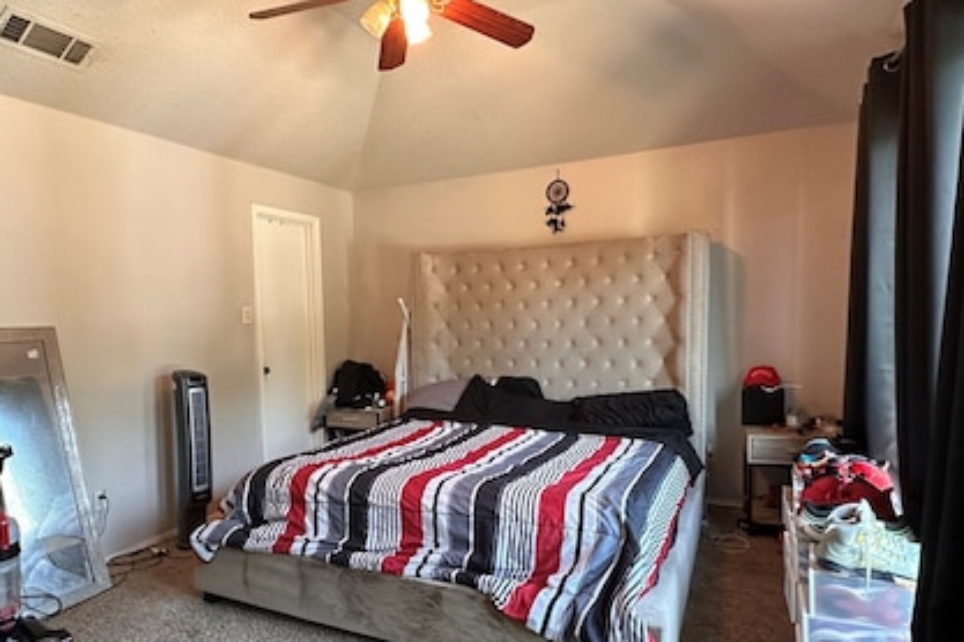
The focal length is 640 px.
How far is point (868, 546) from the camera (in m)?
1.996
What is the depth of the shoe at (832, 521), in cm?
221.9
